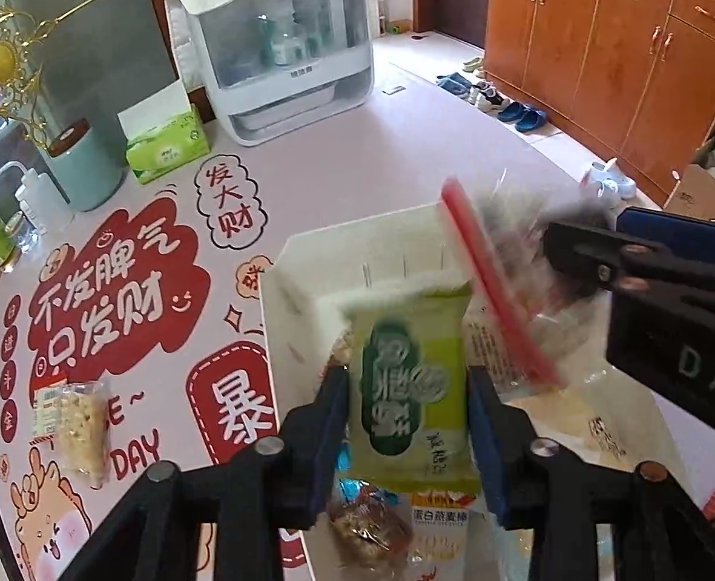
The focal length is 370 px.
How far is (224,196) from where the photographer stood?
0.469m

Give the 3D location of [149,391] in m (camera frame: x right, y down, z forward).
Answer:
(-0.213, 0.101, 0.325)

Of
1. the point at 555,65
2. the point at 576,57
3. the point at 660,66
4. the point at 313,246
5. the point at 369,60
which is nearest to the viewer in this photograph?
the point at 313,246

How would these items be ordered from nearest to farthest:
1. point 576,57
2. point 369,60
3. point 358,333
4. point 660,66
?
point 358,333 < point 369,60 < point 660,66 < point 576,57

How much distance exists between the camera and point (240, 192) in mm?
470

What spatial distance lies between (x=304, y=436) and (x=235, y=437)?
246 millimetres

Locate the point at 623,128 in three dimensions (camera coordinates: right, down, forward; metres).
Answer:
(1.202, -0.756, 1.267)

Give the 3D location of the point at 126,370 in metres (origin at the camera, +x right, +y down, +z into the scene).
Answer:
(-0.252, 0.086, 0.341)

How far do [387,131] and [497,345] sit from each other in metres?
0.376

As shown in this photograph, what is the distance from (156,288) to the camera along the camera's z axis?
0.396 m

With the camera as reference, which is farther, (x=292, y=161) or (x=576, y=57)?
(x=576, y=57)

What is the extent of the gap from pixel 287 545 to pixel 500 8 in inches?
88.87

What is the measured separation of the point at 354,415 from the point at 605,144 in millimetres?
1914

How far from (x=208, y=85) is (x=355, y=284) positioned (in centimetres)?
34.9

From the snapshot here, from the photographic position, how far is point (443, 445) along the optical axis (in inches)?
4.00

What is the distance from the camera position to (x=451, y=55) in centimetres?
224.5

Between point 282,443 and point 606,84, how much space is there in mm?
1878

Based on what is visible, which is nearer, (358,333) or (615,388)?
(358,333)

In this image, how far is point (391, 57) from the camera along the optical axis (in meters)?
2.300

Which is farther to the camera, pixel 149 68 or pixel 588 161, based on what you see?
pixel 588 161

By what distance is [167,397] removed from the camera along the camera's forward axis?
1.052 feet

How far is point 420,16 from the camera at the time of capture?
2473 millimetres

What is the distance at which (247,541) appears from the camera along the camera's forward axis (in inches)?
2.09
